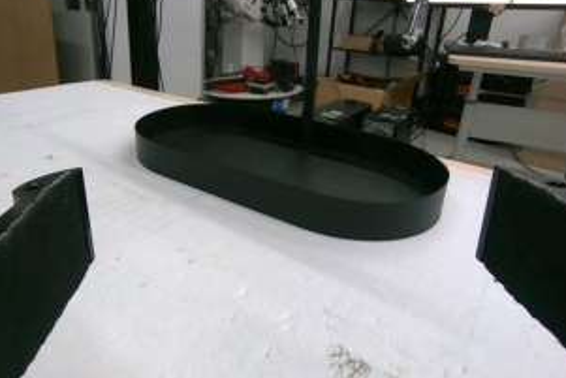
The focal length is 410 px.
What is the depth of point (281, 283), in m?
0.23
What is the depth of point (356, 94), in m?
2.69
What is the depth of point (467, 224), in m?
0.30
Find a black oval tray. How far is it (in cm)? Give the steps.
Position in the image: (356, 187)
Edge pixels: (135, 136), (440, 204)
Apparent span = sqrt((440 - 135)**2 + (204 - 136)**2) = 312 px
Physical span ~ 25.5 cm
Depth = focal length * physical span / apparent span = 410 * 25.5 / 312 = 33.5 cm
